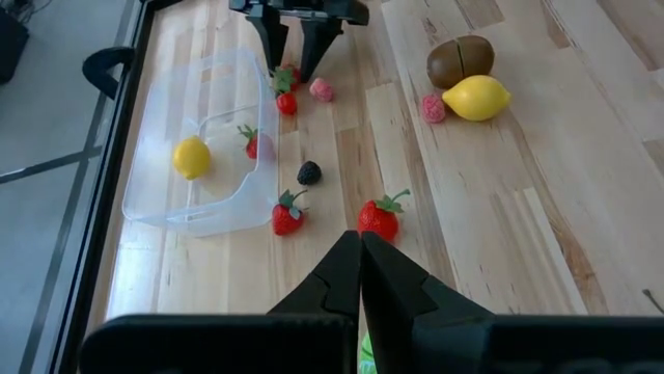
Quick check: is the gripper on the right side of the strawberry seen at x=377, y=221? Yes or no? No
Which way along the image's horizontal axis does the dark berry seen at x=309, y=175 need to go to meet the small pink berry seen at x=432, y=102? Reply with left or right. Right
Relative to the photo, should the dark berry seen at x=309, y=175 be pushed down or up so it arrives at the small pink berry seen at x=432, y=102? Up
